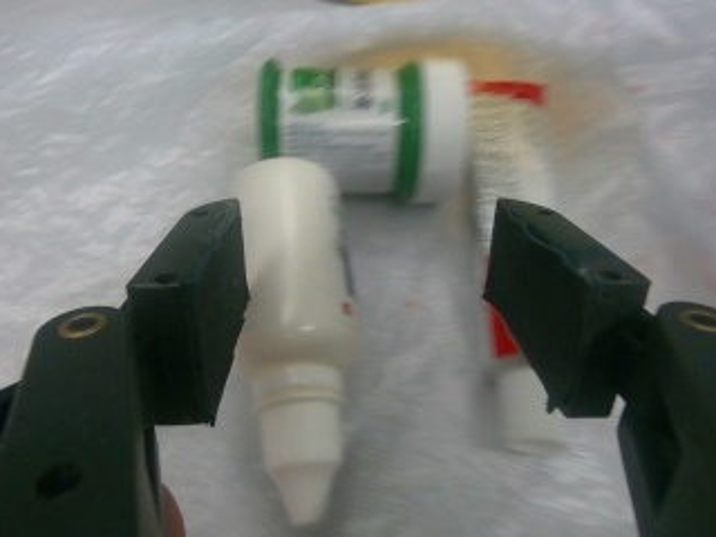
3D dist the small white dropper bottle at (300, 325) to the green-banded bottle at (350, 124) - 55 mm.
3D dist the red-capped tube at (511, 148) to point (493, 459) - 94 mm.
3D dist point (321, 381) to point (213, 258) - 37 mm.
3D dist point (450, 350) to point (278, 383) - 48 mm.
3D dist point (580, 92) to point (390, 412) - 140 mm.
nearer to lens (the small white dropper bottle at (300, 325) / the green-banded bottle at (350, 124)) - The small white dropper bottle.
